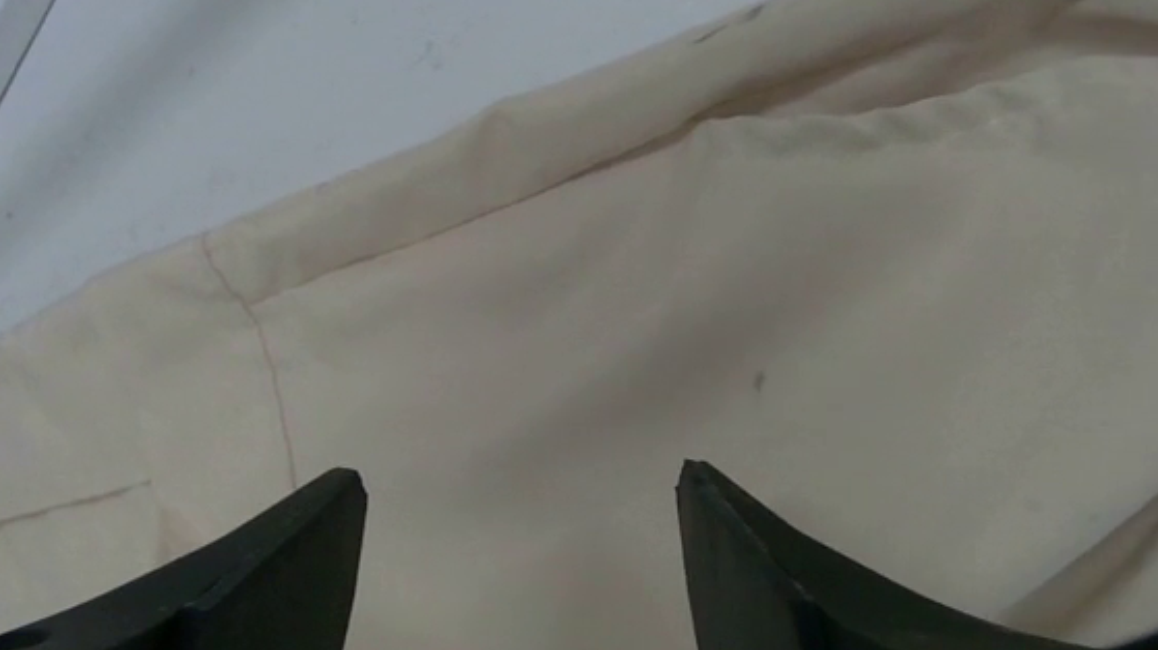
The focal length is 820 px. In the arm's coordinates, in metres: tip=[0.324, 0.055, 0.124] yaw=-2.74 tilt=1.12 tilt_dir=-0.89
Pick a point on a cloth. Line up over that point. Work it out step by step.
Cloth: pixel (997, 133)
Spot straight below the gripper: (701, 492)
Error right in the image ≈ 0.082 m
Error up in the image ≈ 0.071 m
Image right, in the arm's axes = (cos(yaw), sin(yaw)) = (cos(-2.74), sin(-2.74)) = (-0.920, -0.391)
Image up, in the arm's axes = (-sin(yaw), cos(yaw)) = (0.391, -0.920)
Move = error right · image right + error up · image up = 0.082 · (-0.920, -0.391) + 0.071 · (0.391, -0.920) = (-0.048, -0.097) m
Goal = tip + move = (0.324, 0.055) + (-0.048, -0.097) = (0.276, -0.042) m
Length of the move = √((-0.048)² + (-0.097)²) = 0.108 m
Lined up before the move (within 0.02 m)? 0.108 ≥ 0.02, so no
